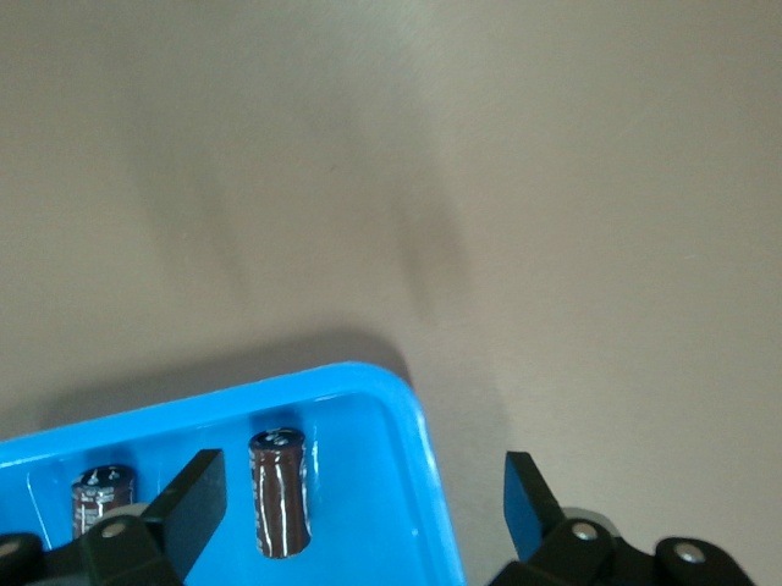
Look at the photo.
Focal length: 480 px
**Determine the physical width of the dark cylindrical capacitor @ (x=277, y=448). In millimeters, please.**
25 millimeters.

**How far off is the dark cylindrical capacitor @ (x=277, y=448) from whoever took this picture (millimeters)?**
234 millimeters.

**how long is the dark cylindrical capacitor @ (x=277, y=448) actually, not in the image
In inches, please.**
2.4 inches.

